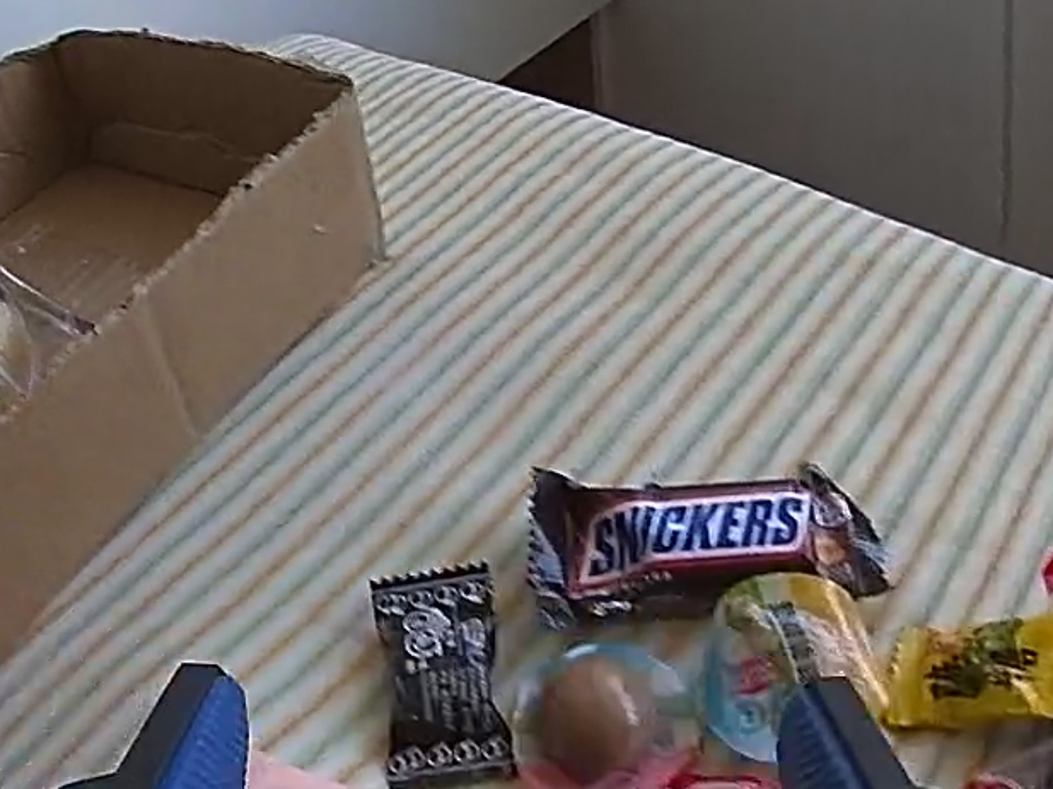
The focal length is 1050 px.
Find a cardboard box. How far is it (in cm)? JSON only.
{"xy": [186, 195], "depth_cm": 37.6}
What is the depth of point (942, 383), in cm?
27.9
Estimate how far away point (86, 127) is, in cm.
39.2
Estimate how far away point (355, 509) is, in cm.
27.0
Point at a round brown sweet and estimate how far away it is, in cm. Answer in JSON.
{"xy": [594, 719], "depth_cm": 21.1}
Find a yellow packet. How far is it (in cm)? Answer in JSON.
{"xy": [1021, 666], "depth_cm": 20.1}
